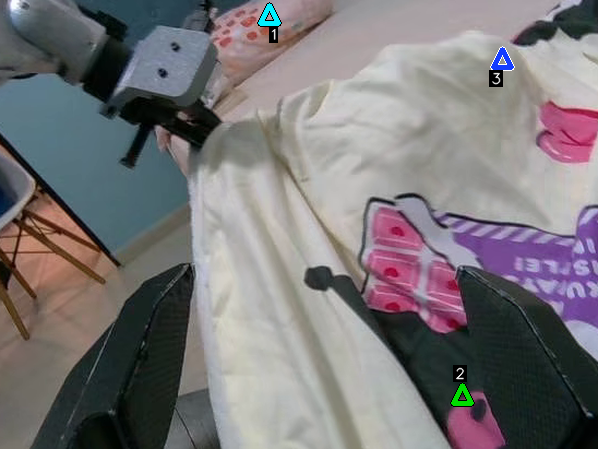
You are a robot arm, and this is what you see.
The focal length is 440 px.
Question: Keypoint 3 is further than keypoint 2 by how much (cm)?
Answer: 13.8 cm

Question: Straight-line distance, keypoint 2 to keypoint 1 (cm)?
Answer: 119.2 cm

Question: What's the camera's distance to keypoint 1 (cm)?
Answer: 119.2 cm

